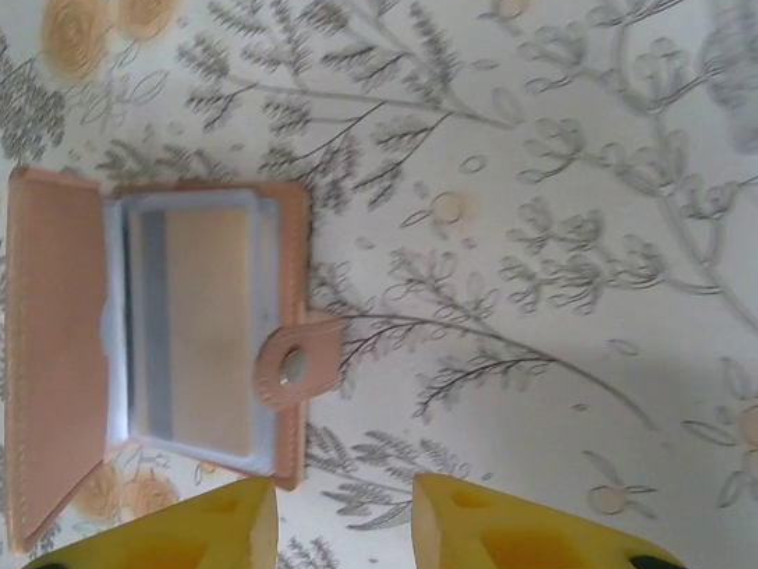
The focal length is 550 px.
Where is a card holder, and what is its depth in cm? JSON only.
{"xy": [162, 329], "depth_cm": 20.4}
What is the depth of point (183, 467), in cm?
21.8
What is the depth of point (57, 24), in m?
0.223
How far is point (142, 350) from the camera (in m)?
0.209
